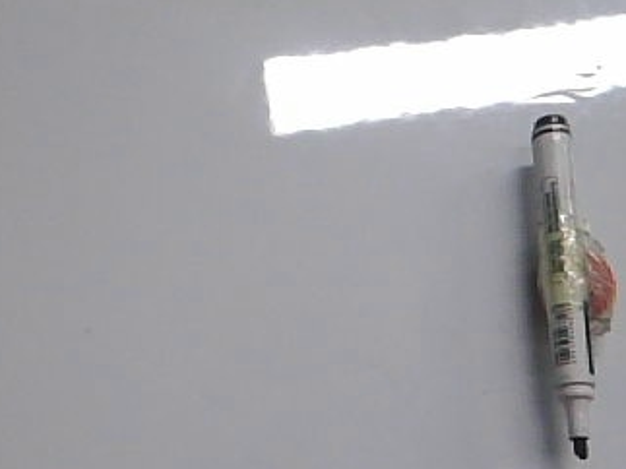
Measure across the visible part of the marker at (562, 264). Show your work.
Physical size ≈ 13.1 cm
Opposite edges: (554, 115), (573, 451)
Size in the image = √((573 − 554)² + (451 − 115)²) = 337 px
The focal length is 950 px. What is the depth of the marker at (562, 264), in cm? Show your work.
Depth = focal length × physical size ÷ size in the image = 950 × 13.1 ÷ 337 = 36.9 cm
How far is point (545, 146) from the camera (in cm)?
37.3
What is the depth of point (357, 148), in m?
0.398
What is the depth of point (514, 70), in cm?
41.1
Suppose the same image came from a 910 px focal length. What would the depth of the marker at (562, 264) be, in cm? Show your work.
Depth = focal length × physical size ÷ size in the image = 910 × 13.1 ÷ 337 = 35.4 cm
